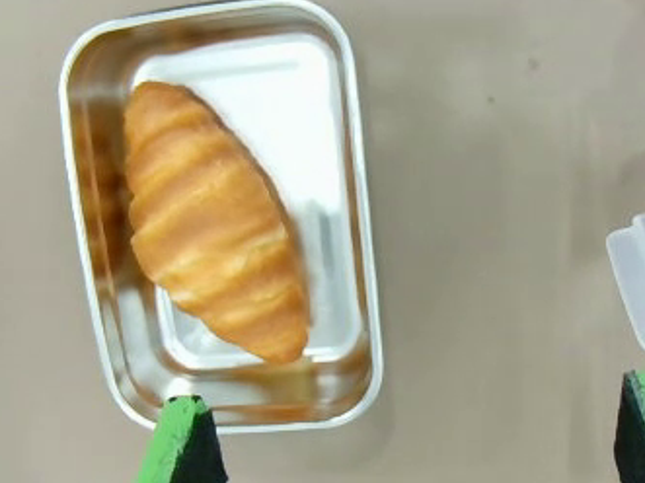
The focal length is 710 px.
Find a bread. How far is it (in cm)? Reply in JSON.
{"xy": [215, 240], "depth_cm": 29.6}
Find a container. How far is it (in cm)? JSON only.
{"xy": [267, 61], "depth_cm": 32.0}
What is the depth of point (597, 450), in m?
0.368
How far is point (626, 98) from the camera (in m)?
0.327
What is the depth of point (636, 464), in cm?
11.9
